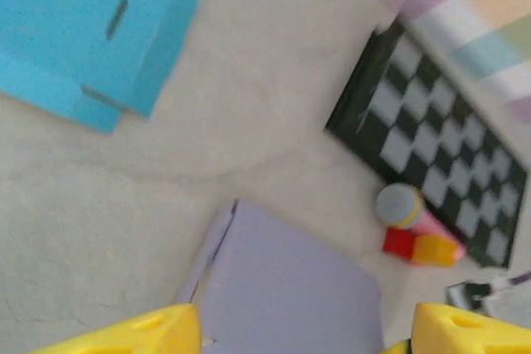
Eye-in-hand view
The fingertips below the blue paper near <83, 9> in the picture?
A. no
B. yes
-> B
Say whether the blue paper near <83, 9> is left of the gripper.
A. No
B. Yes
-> B
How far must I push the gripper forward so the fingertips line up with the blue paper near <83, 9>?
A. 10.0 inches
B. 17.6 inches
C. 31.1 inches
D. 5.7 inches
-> A
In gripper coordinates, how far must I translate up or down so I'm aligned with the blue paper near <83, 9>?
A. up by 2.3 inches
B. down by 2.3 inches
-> A
